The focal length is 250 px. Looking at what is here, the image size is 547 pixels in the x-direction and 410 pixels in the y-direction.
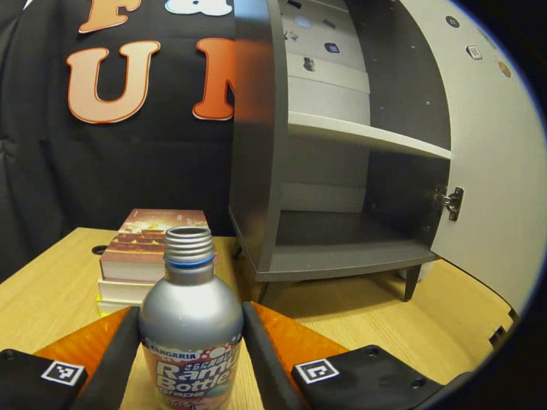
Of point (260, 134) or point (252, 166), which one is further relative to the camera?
point (252, 166)

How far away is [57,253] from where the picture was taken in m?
0.415

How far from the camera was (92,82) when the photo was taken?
1.671ft

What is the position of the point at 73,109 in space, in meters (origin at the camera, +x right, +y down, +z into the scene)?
(-0.606, -0.362, 0.518)

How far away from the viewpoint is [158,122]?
0.605 m

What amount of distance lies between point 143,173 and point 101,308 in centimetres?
48.5

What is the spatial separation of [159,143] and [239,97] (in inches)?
12.00

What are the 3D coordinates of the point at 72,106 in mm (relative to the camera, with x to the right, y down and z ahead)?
(-608, -375, 513)

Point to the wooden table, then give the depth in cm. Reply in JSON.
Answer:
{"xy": [32, 311], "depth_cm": 21.5}

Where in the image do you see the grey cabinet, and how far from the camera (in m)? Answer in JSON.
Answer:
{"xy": [326, 258], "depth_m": 0.366}

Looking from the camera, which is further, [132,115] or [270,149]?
[132,115]

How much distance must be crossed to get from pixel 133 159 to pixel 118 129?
120 millimetres

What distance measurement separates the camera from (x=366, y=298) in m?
0.480

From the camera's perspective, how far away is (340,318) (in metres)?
0.410

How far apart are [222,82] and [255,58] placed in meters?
0.335

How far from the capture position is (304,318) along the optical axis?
403 mm

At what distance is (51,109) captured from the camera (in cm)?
49.2

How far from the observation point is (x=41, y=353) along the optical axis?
48mm

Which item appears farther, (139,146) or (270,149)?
(139,146)

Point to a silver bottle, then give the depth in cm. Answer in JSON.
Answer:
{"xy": [191, 325], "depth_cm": 10.3}
